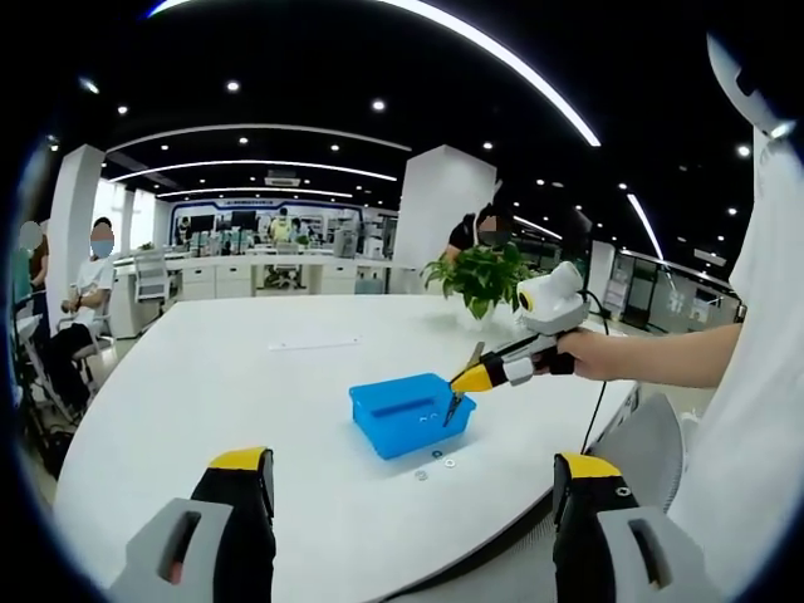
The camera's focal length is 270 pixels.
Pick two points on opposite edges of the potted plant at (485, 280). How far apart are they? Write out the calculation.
True span ≈ 33.0 cm
Opposite edges: (443, 292), (530, 269)
Span in pixels = √((530 − 443)² + (292 − 269)²) = 90 px
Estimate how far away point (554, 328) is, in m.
0.268
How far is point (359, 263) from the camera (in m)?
2.952
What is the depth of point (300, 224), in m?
5.092
